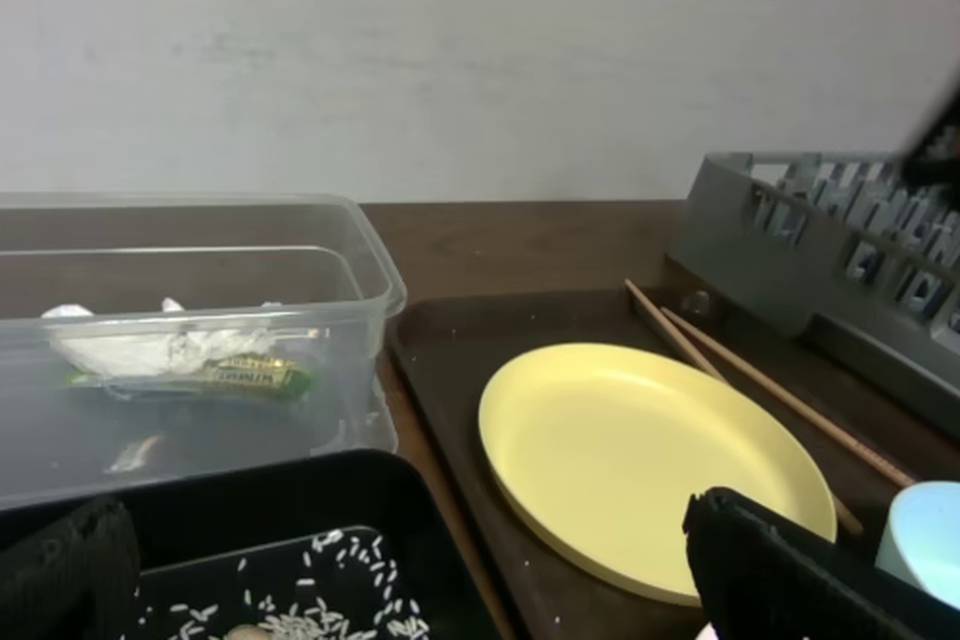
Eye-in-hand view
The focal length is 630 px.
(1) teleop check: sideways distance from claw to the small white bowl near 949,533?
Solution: 10.1 inches right
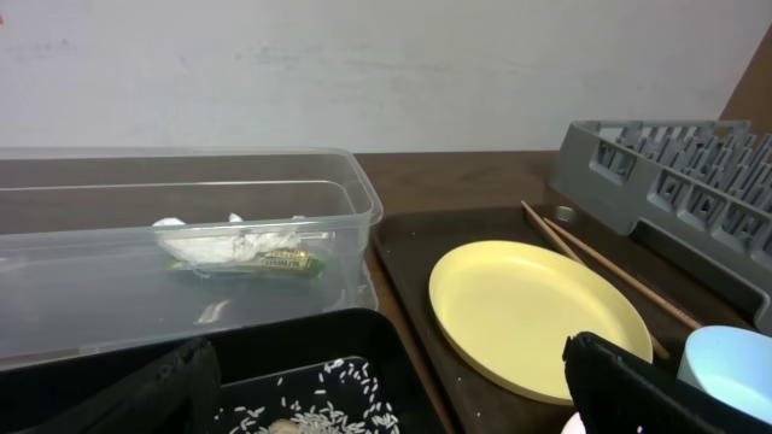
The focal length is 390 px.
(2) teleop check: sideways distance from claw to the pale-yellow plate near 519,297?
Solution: 4.8 inches right
